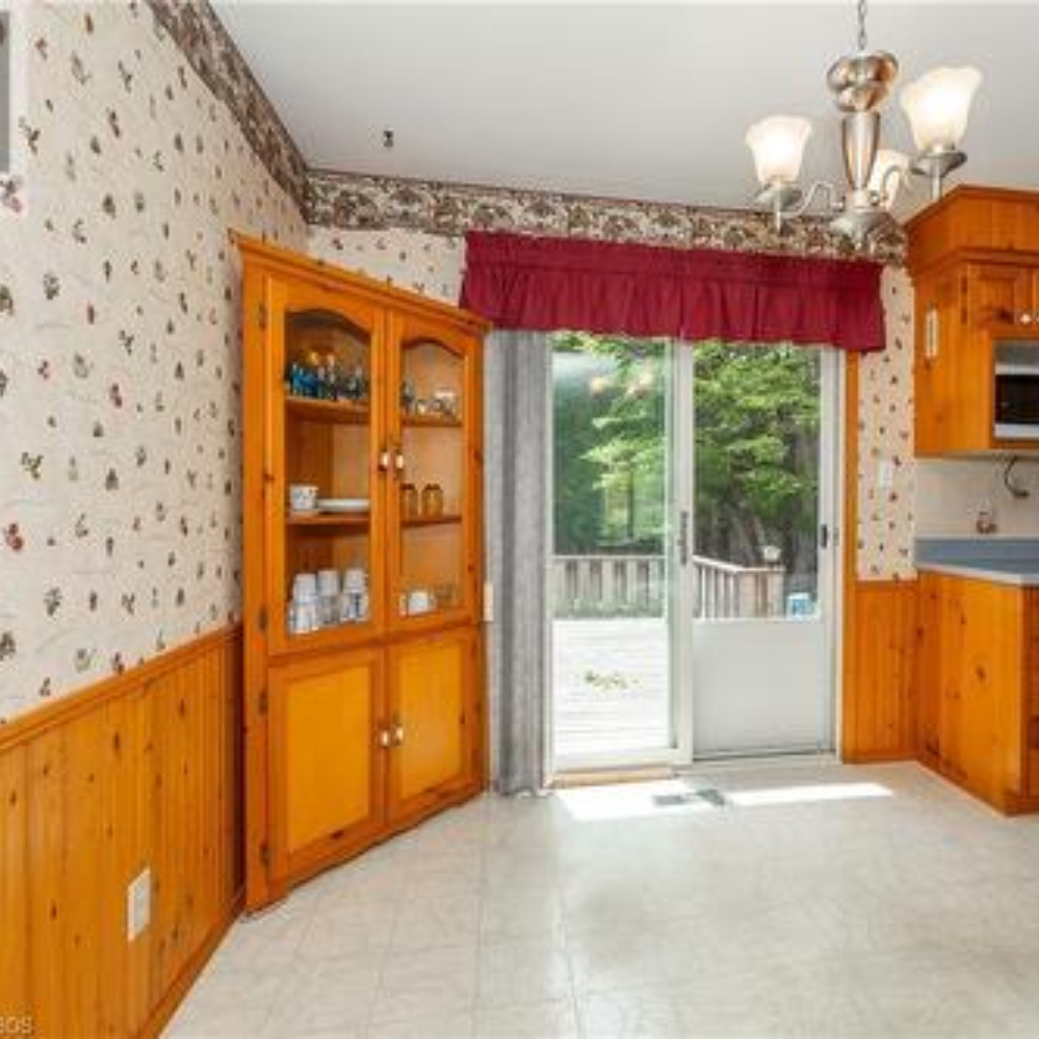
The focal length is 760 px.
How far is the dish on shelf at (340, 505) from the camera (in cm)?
258.0
